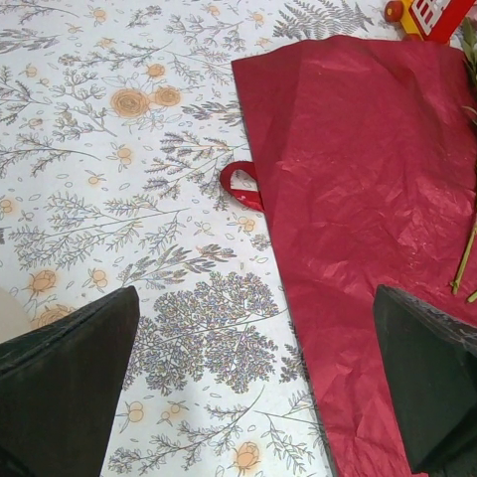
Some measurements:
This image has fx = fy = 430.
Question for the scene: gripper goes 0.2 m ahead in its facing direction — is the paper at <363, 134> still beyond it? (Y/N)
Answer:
Y.
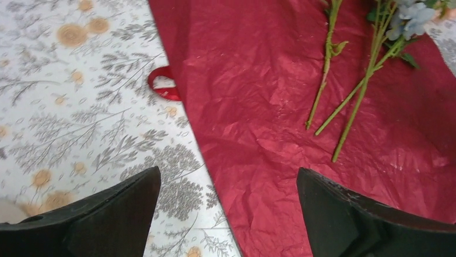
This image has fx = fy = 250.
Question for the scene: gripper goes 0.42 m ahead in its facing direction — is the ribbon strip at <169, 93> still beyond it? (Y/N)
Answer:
N.
